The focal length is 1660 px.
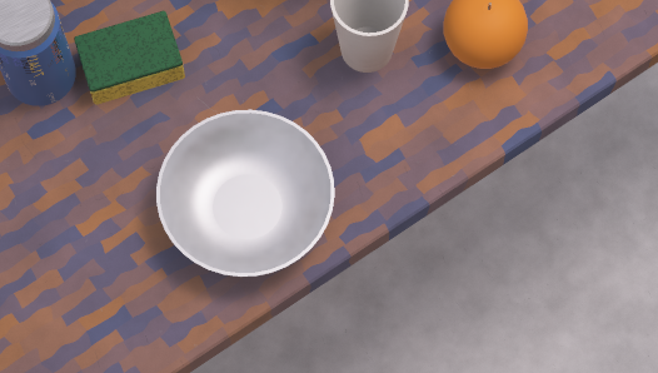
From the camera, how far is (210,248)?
1.43 m

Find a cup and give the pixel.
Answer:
[368,11]

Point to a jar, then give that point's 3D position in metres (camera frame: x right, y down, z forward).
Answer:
[29, 44], at (-0.248, -0.117, 1.379)

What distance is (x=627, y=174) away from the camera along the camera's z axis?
7.022 ft

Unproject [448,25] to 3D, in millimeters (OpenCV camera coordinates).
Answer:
(105, -142, 1467)

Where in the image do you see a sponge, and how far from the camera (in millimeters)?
(129,56), 1472 millimeters

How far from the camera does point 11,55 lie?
4.567 feet

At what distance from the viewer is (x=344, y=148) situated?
4.850 feet

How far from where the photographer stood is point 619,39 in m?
1.52

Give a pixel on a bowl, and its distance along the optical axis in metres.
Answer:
(245, 193), 1.458 metres

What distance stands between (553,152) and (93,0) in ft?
2.66

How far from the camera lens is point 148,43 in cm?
147.7

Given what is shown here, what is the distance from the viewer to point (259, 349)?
205.7cm

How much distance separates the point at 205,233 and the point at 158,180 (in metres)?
0.06

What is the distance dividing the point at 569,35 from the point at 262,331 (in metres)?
0.70

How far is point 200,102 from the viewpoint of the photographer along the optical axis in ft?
4.90

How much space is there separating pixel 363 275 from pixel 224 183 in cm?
65.4

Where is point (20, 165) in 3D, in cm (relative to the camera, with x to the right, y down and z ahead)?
(-27.2, -1.8, 147.2)
